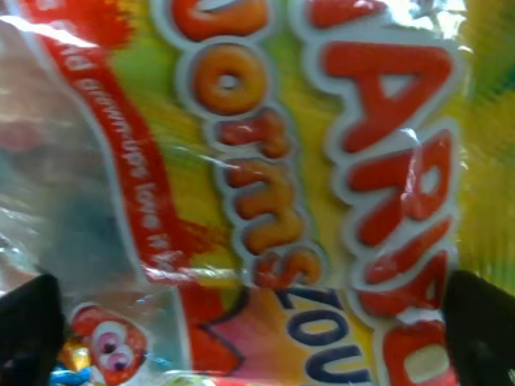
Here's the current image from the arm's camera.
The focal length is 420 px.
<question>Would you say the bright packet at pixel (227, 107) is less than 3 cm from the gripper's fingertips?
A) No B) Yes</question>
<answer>A</answer>
